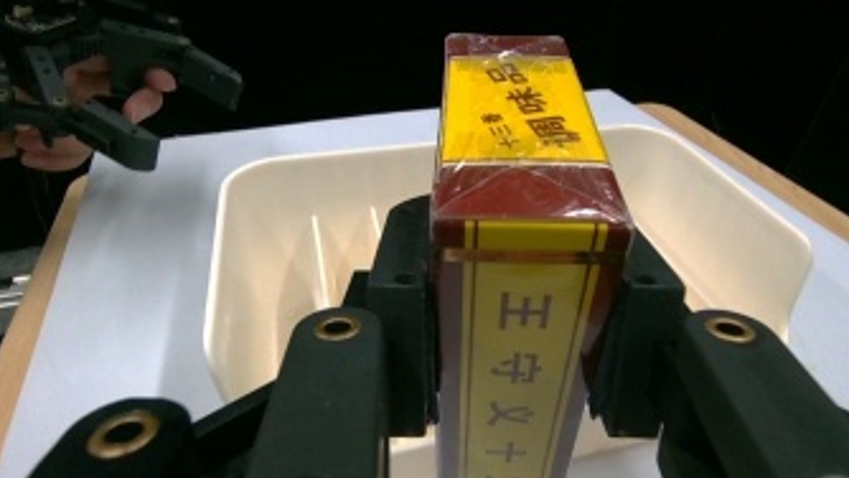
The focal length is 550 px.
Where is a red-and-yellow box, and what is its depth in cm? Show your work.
Position in the image: (532, 217)
Edge pixels: (435, 280), (618, 280)
Apparent size = 618 - 435 = 183 px
Real size ≈ 2.3 cm
Distance = focal length × real size / apparent size = 550 × 2.3 / 183 = 6.9 cm
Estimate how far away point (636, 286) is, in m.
0.07
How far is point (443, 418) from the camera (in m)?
0.09
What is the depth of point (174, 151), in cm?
46.3
